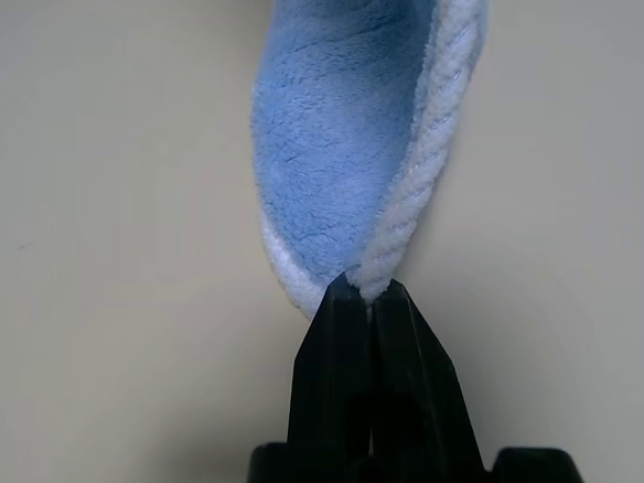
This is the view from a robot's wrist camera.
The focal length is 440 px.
Who's farther from the camera here, pixel 444,372 or pixel 297,192?
Answer: pixel 297,192
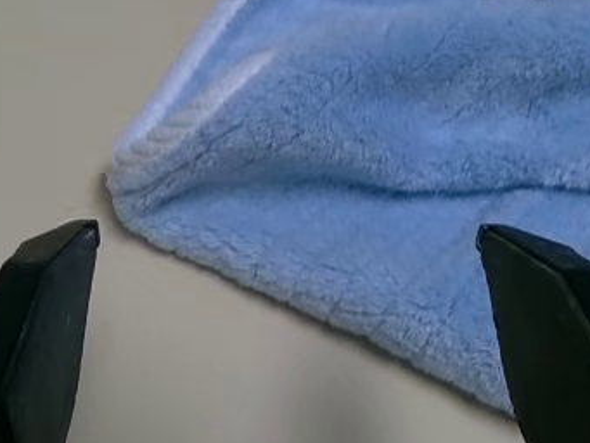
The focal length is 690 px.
Who's farther from the camera here, pixel 246,94 or pixel 45,269?
Answer: pixel 246,94
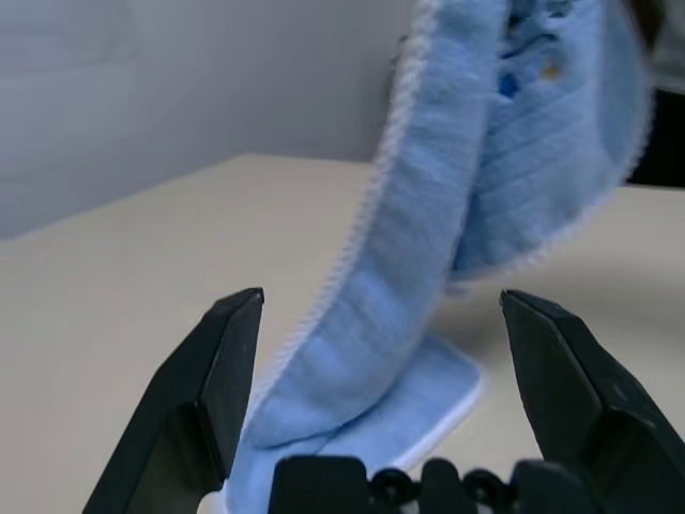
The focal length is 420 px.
Who's farther from the camera here, pixel 117,427 or pixel 632,496?
Answer: pixel 117,427
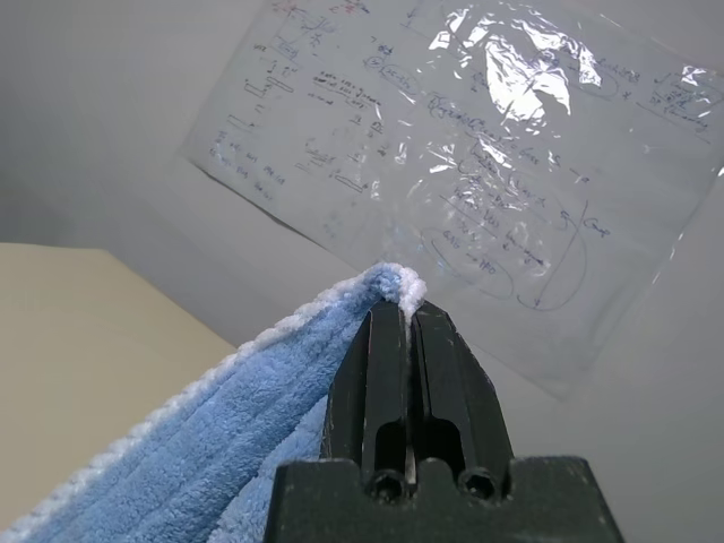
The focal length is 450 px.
Who's farther from the camera here, pixel 665,387 or pixel 359,51?
Answer: pixel 359,51
